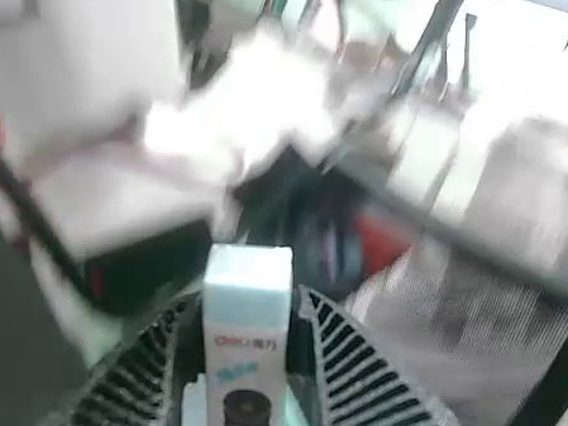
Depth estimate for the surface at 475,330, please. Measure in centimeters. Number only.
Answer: 63.1
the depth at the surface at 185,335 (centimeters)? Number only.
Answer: 11.4
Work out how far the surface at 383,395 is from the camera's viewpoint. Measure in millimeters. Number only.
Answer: 94
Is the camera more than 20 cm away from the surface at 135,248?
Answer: No.
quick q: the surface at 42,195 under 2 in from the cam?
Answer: No.
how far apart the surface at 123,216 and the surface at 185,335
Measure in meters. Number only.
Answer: 0.039
